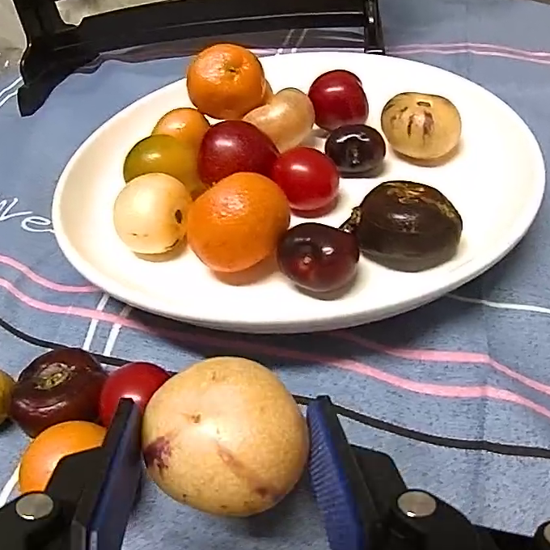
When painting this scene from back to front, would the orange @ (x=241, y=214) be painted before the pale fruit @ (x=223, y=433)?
yes
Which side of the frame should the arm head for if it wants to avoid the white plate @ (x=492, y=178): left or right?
left
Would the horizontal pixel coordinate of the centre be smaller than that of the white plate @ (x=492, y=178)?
yes
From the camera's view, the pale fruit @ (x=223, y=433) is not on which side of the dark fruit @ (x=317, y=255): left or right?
right
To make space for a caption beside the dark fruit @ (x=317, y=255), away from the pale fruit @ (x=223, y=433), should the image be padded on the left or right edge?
right
